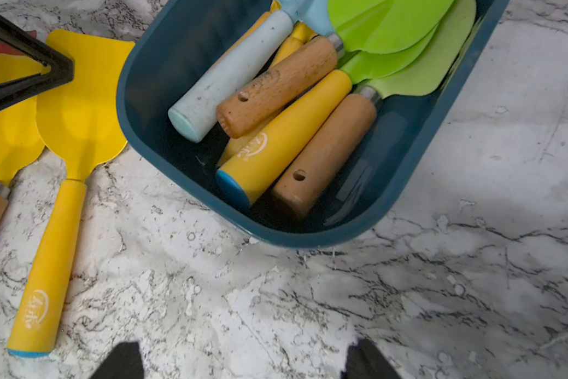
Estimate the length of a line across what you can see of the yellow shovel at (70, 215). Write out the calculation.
Actual size ≈ 20.8 cm
Endpoints: (54, 347), (92, 36)
Size in the image = √((92 − 54)² + (347 − 36)²) = 313 px
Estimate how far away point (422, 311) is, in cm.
19.3
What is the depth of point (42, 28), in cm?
35.6
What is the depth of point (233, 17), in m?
0.269
